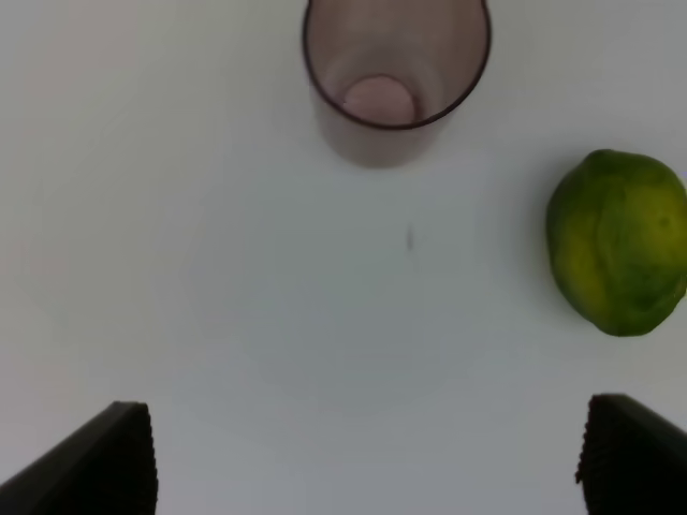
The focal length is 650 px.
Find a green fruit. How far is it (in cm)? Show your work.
Position in the image: (617, 241)
Edge pixels: (616, 151), (616, 336)
Size in pixels = 336 - 151 = 185 px
Physical size ~ 8.2 cm
Depth = focal length * physical size / size in pixels = 650 * 8.2 / 185 = 28.8 cm
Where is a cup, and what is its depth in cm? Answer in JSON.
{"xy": [396, 81], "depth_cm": 33.6}
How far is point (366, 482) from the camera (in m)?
0.321
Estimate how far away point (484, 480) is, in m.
0.322
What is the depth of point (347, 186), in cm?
33.2
